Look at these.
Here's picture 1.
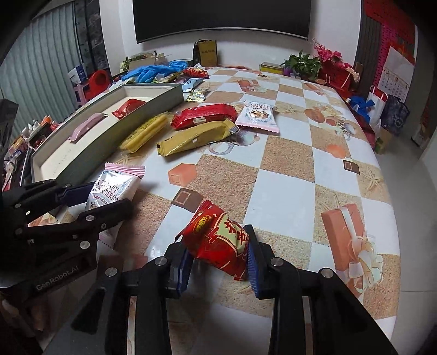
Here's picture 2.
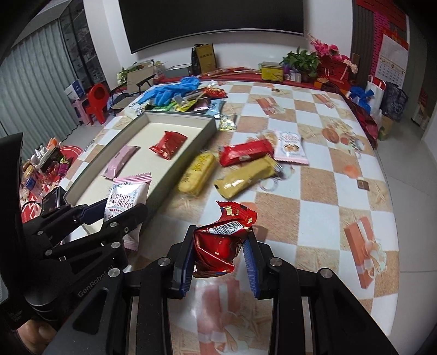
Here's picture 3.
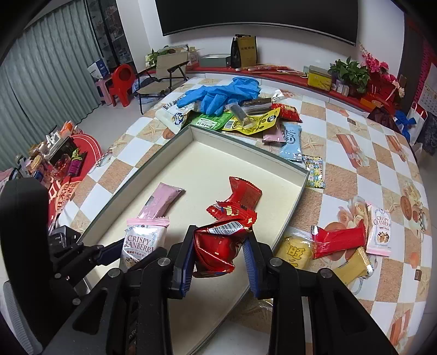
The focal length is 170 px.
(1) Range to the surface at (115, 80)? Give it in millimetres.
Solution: 1409
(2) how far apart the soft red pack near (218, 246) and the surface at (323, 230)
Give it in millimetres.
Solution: 142
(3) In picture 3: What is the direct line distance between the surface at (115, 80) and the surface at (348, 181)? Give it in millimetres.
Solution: 2257
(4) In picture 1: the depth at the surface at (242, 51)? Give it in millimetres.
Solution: 1179
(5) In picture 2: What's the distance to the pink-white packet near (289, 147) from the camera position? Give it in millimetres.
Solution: 252
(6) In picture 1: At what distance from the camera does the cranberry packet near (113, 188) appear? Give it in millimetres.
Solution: 131
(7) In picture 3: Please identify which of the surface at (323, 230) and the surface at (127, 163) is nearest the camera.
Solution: surface at (323, 230)
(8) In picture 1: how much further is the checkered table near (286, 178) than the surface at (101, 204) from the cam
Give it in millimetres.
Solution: 38
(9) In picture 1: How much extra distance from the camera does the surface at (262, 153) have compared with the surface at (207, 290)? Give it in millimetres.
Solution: 83
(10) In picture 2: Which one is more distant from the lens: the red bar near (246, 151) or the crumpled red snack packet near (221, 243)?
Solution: red bar
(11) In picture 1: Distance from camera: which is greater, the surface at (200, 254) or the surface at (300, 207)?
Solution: surface at (300, 207)
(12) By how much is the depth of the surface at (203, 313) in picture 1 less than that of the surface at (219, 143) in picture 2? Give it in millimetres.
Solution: 210
